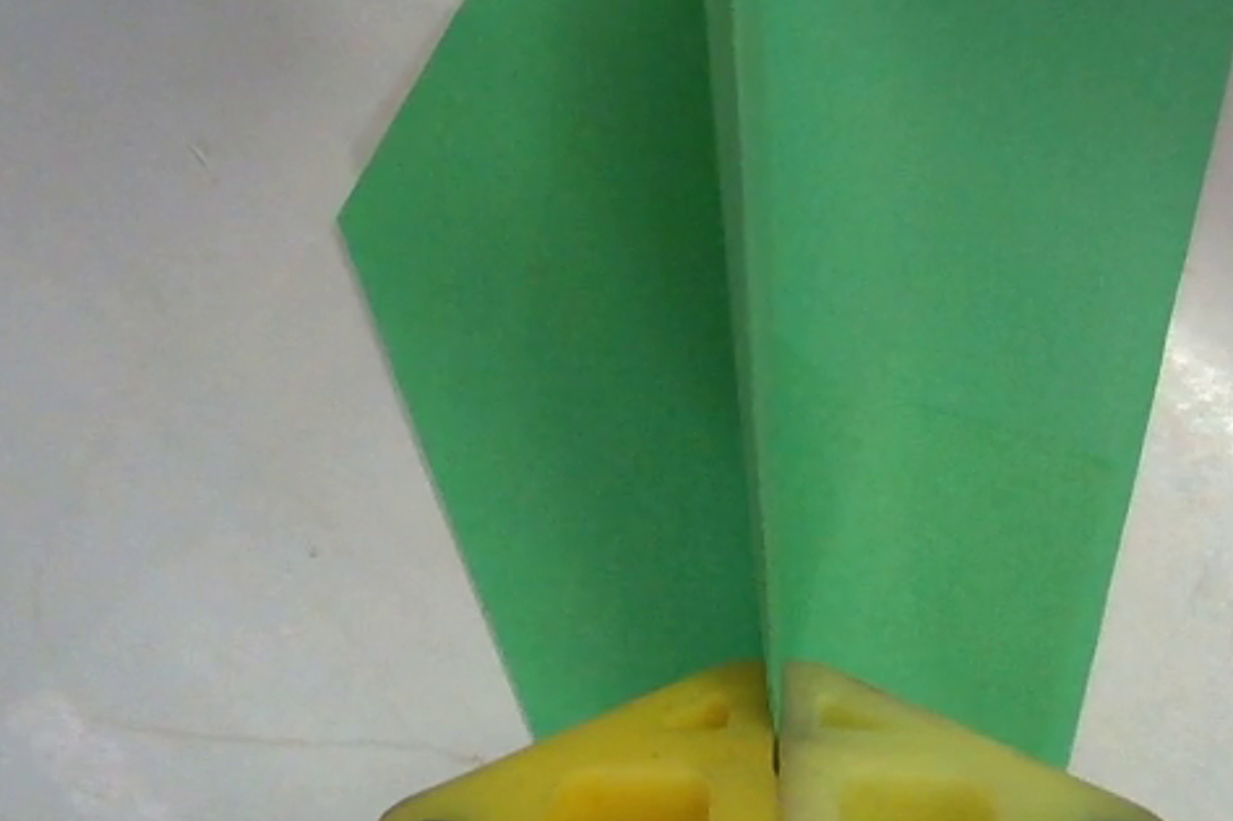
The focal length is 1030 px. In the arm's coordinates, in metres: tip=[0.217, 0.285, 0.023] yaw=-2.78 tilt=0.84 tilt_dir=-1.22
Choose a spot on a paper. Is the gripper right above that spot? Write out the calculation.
Paper: pixel (838, 441)
Spot straight below the gripper: (774, 720)
Gap right in the image ≈ 0.007 m
Gap up in the image ≈ 0.029 m
Image right, in the arm's axes = (cos(yaw), sin(yaw)) = (cos(-2.78), sin(-2.78)) = (-0.935, -0.354)
Image up, in the arm's axes = (-sin(yaw), cos(yaw)) = (0.354, -0.935)
Move = gap right × image right + gap up × image up = 0.007 × (-0.935, -0.354) + 0.029 × (0.354, -0.935) = (0.004, -0.030) m
Goal = tip + move = (0.217, 0.285) + (0.004, -0.030) = (0.221, 0.255) m
Distance to move = √(0.004² + (-0.030)²) = 0.030 m
Lined up (within 0.02 m)? 0.030 ≥ 0.02, so no
